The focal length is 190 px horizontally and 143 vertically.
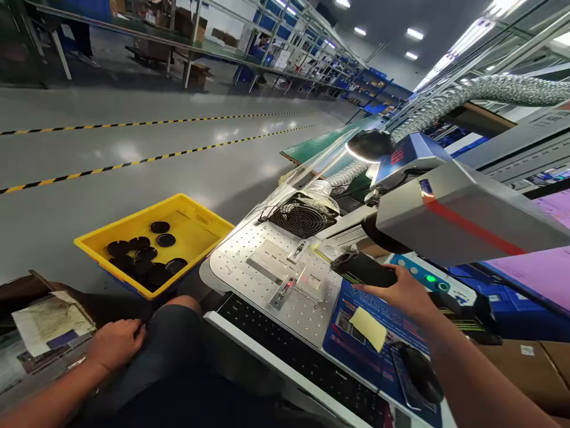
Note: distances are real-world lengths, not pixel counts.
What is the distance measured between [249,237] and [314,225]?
0.197 metres

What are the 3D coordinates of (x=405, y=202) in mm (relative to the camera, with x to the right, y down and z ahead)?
(160, -20, 309)

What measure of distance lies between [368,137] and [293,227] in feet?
1.153

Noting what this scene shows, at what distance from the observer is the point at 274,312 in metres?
0.422

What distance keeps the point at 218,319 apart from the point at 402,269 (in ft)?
1.392

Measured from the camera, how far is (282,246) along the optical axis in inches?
22.58

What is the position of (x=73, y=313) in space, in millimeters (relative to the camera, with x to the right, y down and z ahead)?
(-487, 311, 332)

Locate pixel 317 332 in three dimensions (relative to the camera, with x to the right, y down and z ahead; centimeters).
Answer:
(7.1, 35.5, 45.1)

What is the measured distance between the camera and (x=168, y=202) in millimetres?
778

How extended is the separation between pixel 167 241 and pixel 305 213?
633mm

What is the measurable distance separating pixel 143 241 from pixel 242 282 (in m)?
0.609

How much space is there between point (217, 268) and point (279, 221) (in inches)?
11.18

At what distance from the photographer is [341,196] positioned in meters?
1.178

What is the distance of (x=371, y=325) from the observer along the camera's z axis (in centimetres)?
56.0

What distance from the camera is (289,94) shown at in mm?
7653

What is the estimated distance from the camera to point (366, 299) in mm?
620

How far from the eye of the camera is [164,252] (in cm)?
73.9

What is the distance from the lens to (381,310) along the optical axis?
2.050ft
